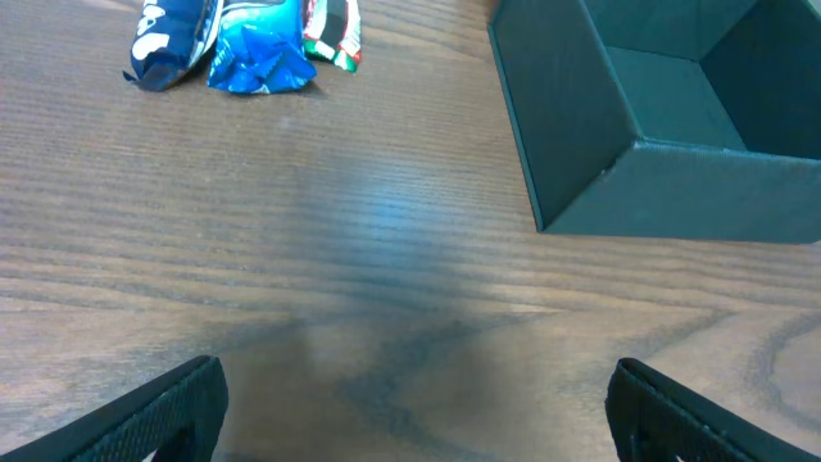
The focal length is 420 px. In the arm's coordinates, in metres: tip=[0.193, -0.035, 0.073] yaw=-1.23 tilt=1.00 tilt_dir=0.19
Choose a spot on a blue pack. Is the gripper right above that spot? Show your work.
Blue pack: pixel (175, 37)
Spot straight below the gripper: (361, 419)
Gap right in the picture ≈ -0.109 m
Gap up in the picture ≈ 0.166 m
Picture right, in the arm's axes = (cos(yaw), sin(yaw)) = (cos(-1.23), sin(-1.23)) = (0.334, -0.942)
Picture up, in the arm's axes = (-sin(yaw), cos(yaw)) = (0.942, 0.334)
Move = gap right × picture right + gap up × picture up = -0.109 × (0.334, -0.942) + 0.166 × (0.942, 0.334) = (0.120, 0.158) m
Target = tip + move = (0.193, -0.035) + (0.120, 0.158) = (0.313, 0.123) m
Distance to move = √(0.120² + 0.158²) = 0.198 m
Lined up (within 0.02 m)? 0.198 ≥ 0.02, so no
